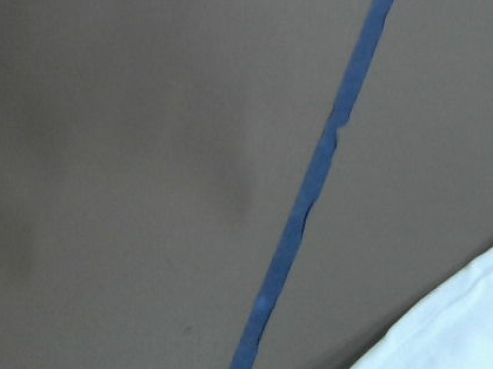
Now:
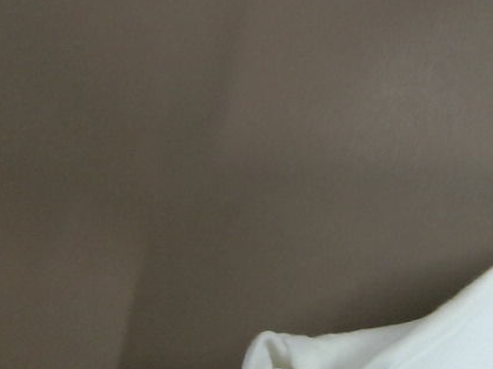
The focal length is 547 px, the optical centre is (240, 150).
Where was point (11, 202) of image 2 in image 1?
out of view
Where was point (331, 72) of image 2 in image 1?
out of view
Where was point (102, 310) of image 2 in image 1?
out of view
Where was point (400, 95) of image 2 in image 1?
out of view
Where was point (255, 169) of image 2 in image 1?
out of view
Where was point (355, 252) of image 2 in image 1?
out of view
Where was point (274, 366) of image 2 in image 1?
out of view
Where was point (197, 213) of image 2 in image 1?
out of view
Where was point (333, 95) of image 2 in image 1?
out of view
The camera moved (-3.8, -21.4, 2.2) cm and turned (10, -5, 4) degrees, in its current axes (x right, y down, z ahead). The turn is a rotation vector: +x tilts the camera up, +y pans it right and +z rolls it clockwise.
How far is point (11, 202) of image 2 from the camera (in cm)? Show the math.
In image 1: out of view, so can't triangulate
Depth by eye ≈ 21.1 cm
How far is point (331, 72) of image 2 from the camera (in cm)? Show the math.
In image 1: out of view, so can't triangulate
Depth by eye ≈ 24.6 cm
